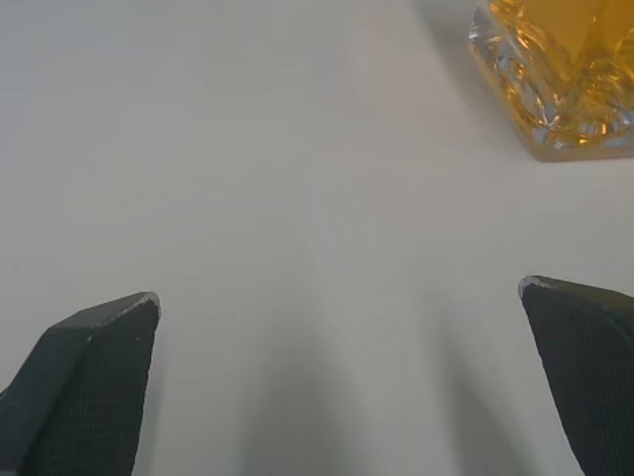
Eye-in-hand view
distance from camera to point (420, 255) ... 151 millimeters
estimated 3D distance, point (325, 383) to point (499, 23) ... 161 millimeters
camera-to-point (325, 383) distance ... 122 millimeters
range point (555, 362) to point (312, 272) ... 71 millimeters
